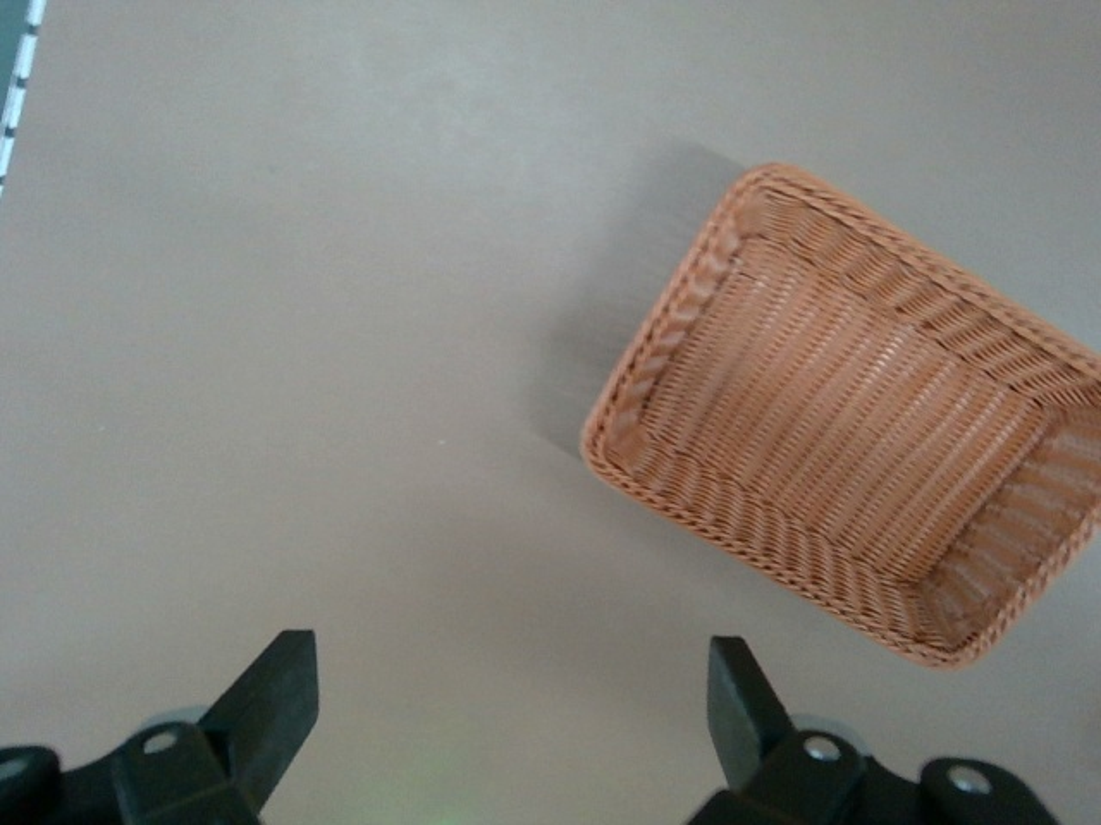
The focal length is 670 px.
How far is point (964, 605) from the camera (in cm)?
50.9
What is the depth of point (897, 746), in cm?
58.9
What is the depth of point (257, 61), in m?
0.494
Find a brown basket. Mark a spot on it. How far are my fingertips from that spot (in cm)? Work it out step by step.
Where the fingertips would meet: pixel (514, 671), depth: about 16.4 cm
Brown basket: pixel (671, 325), depth: about 46.3 cm
Ahead = object depth - fingertip depth = 46.3 - 16.4 = 29.9 cm
Right of the fingertips: about 9.1 cm
Down from the fingertips: about -12.8 cm
Distance = sqrt(ahead^2 + right^2 + down^2) = sqrt(29.9^2 + 9.1^2 + (-12.8)^2) = 33.8 cm
